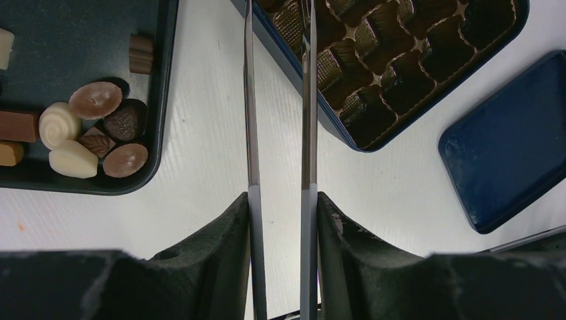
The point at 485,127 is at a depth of 33.6 centimetres.
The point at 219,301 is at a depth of 6.4 centimetres.
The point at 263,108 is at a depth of 26.3 centimetres.
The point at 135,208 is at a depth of 26.6 centimetres.
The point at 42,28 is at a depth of 20.0 centimetres.
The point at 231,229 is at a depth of 9.4 centimetres.
